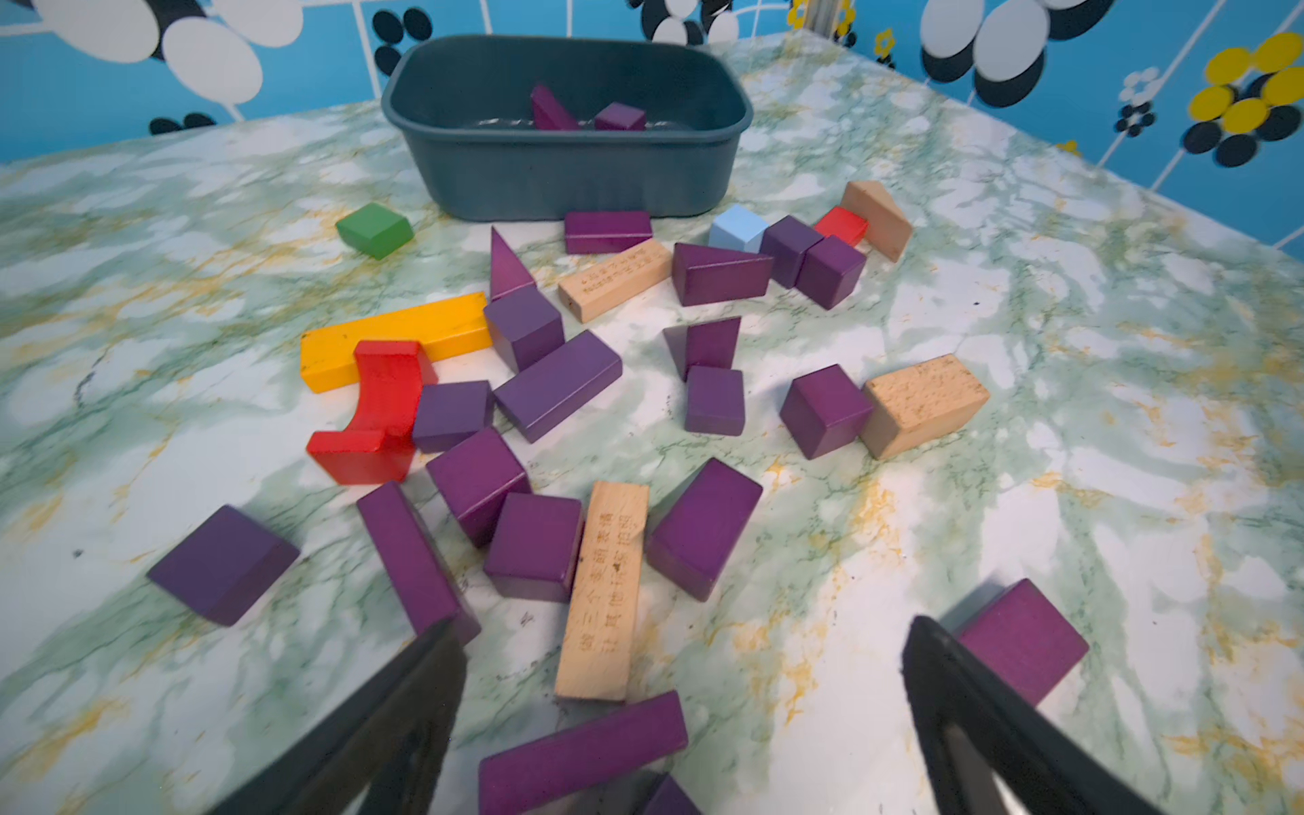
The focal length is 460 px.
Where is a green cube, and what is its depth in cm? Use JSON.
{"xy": [373, 230], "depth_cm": 29.0}
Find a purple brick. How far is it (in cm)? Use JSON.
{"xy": [228, 562], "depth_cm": 16.9}
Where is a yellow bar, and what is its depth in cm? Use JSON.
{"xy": [450, 329], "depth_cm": 24.6}
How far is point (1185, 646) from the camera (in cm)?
19.3
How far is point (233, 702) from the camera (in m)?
0.156
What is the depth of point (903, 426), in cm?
21.6
